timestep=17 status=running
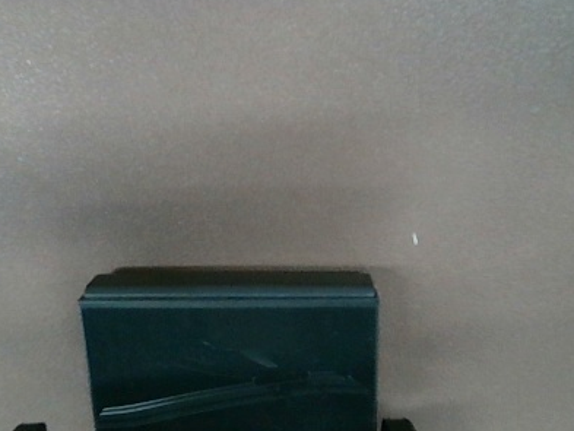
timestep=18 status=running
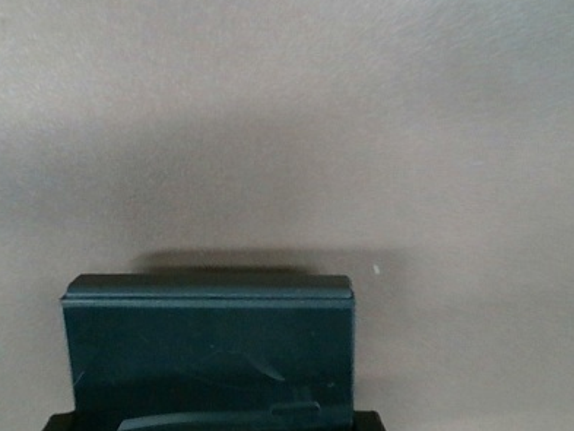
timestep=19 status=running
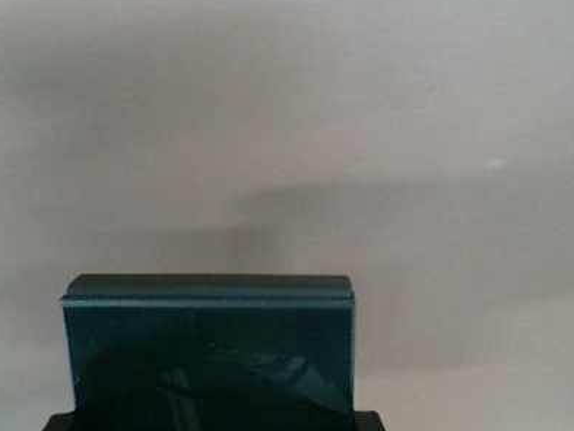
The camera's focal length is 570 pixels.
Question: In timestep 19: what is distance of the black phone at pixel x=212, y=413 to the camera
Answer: Somewhere near 138 mm.

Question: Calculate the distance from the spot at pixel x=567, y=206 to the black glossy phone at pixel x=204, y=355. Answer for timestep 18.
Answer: ~105 mm

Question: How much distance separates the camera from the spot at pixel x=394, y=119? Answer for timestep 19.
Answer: The depth is 191 mm.

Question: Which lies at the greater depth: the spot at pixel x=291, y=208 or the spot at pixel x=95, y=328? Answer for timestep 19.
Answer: It would be the spot at pixel x=291, y=208.

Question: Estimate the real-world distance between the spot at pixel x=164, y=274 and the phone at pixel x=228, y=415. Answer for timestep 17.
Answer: They're about 39 mm apart.

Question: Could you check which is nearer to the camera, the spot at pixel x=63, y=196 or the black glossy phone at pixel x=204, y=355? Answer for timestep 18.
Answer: I'd say the black glossy phone at pixel x=204, y=355.

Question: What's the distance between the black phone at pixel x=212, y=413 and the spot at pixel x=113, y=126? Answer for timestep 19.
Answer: Somewhere around 100 mm.

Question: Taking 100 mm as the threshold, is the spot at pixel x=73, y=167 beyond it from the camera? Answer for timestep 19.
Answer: yes

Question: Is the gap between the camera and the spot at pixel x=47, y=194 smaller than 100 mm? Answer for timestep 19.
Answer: no

